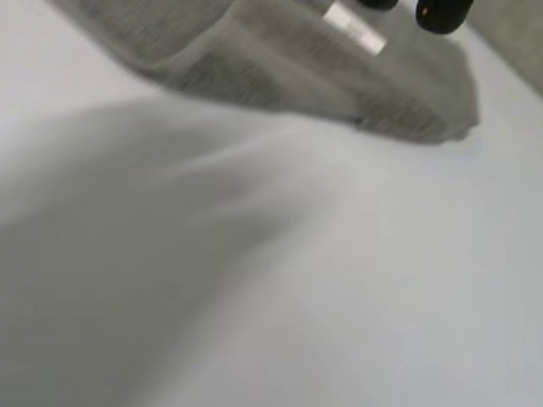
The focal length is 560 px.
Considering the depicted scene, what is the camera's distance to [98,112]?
0.699ft

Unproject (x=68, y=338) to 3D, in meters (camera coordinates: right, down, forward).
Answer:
(-0.058, 0.039, 0.159)

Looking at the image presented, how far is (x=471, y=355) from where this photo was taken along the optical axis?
26.7 cm

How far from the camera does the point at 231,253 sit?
0.215 m

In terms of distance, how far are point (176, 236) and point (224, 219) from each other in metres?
0.026

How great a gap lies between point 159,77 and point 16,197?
9.7cm

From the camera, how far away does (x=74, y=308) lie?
0.165 m

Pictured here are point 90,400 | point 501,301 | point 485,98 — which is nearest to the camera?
point 90,400

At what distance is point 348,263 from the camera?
0.252 m

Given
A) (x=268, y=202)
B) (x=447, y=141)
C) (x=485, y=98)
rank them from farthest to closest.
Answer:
(x=485, y=98), (x=447, y=141), (x=268, y=202)

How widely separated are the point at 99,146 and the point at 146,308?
0.065 metres

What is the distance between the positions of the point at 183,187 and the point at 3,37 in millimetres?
92

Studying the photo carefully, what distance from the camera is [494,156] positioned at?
429mm

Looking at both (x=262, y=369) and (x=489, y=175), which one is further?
(x=489, y=175)

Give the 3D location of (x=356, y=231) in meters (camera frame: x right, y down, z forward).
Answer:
(0.039, 0.013, 0.269)

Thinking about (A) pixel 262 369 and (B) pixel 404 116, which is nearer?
(A) pixel 262 369

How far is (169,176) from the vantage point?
0.218m

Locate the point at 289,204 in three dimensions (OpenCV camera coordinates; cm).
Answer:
(0.8, 0.0, 25.2)

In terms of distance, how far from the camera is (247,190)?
9.47 inches

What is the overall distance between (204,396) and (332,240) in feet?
0.334

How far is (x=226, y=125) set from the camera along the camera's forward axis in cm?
25.6

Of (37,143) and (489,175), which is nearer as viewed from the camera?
(37,143)

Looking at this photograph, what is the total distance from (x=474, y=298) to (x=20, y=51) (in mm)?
241
